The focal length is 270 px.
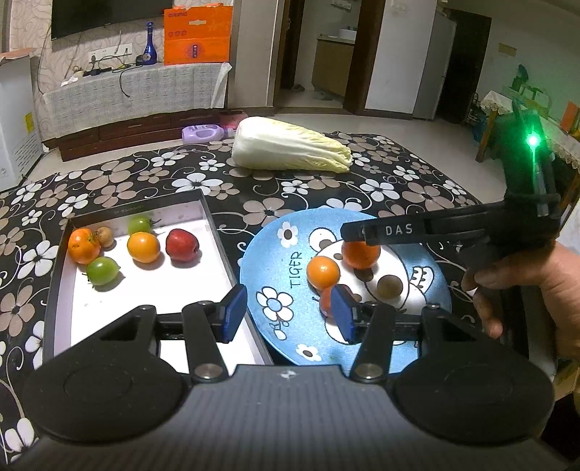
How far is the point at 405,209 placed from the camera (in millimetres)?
408

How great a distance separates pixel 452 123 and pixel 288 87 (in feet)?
8.194

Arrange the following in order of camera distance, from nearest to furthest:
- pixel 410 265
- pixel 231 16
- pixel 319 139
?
pixel 410 265
pixel 319 139
pixel 231 16

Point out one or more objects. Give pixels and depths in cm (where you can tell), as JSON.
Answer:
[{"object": "red fruit", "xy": [325, 299]}, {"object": "floral tablecloth", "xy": [399, 188], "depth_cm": 45.6}, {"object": "napa cabbage", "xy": [290, 150], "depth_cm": 41.4}, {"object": "brown fruit", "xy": [390, 286], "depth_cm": 24.9}, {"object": "smaller orange fruit", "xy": [323, 272], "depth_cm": 24.6}, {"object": "white box", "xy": [145, 290], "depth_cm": 23.4}]

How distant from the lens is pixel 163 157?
455 mm

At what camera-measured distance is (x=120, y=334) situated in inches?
2.89

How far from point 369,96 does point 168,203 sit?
275.4 centimetres

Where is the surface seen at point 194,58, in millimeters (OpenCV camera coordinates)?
(-577, -1031, 1339)

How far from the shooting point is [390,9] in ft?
6.096

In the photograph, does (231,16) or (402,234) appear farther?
(231,16)

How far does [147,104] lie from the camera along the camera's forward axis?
137.3 cm

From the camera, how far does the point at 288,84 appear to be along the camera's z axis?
3092mm

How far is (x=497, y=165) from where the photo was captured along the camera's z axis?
229.6 cm

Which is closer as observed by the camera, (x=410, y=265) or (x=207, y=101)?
(x=410, y=265)

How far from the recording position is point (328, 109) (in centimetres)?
261.6

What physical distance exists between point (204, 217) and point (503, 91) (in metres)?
4.408

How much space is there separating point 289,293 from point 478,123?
400.5cm

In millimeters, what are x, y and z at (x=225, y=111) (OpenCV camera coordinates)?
(-501, -915, 1955)
